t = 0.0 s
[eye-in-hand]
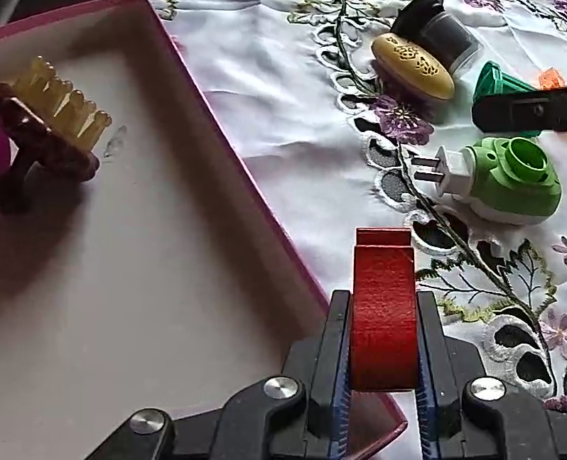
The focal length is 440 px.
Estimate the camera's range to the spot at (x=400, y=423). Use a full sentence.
The range from the camera to the spot at (x=400, y=423) is 13 centimetres.
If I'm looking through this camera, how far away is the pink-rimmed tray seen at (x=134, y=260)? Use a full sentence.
The z-distance from the camera to the pink-rimmed tray seen at (x=134, y=260) is 18 centimetres.
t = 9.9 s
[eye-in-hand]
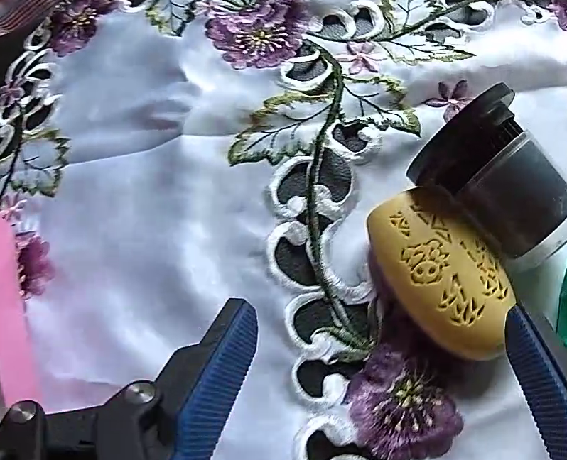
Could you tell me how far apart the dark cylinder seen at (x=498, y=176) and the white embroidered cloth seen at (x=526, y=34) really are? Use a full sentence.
The Euclidean distance from the dark cylinder seen at (x=498, y=176) to the white embroidered cloth seen at (x=526, y=34) measures 15 centimetres.
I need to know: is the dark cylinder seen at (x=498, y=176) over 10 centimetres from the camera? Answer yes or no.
yes
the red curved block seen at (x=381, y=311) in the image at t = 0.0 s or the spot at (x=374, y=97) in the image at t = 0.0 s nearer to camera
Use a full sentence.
Comparing how far the red curved block seen at (x=381, y=311) in the image at t = 0.0 s and the spot at (x=374, y=97) in the image at t = 0.0 s are from the camera, the nearer is the red curved block seen at (x=381, y=311) in the image at t = 0.0 s.
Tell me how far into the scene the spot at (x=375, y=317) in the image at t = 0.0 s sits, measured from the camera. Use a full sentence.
The range from the camera to the spot at (x=375, y=317) in the image at t = 0.0 s is 10 centimetres.
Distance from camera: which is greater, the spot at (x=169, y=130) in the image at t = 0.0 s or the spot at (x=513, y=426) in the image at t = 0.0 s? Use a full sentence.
Of the spot at (x=169, y=130) in the image at t = 0.0 s and the spot at (x=513, y=426) in the image at t = 0.0 s, the camera is farther from the spot at (x=169, y=130) in the image at t = 0.0 s.
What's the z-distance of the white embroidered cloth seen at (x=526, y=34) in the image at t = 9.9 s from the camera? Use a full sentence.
The estimated depth of the white embroidered cloth seen at (x=526, y=34) in the image at t = 9.9 s from the camera is 22 centimetres.
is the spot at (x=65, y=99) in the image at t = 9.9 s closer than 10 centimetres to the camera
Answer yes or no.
no
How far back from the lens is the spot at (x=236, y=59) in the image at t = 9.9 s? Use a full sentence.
The spot at (x=236, y=59) in the image at t = 9.9 s sits 23 centimetres from the camera.
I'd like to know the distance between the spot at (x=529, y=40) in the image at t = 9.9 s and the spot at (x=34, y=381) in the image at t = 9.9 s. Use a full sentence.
As the crow flies, the spot at (x=529, y=40) in the image at t = 9.9 s to the spot at (x=34, y=381) in the image at t = 9.9 s is 32 centimetres.
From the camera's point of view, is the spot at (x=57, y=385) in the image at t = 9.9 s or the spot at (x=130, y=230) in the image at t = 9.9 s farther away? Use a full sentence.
Between the spot at (x=130, y=230) in the image at t = 9.9 s and the spot at (x=57, y=385) in the image at t = 9.9 s, the more distant from the lens is the spot at (x=130, y=230) in the image at t = 9.9 s.
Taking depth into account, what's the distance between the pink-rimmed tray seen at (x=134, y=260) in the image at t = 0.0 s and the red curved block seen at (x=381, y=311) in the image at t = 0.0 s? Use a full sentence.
Measured point to point, the pink-rimmed tray seen at (x=134, y=260) in the image at t = 0.0 s and the red curved block seen at (x=381, y=311) in the image at t = 0.0 s are 12 centimetres apart.
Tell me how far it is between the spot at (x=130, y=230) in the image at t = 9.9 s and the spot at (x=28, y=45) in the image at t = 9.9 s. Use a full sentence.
The Euclidean distance from the spot at (x=130, y=230) in the image at t = 9.9 s to the spot at (x=28, y=45) in the image at t = 9.9 s measures 19 centimetres.
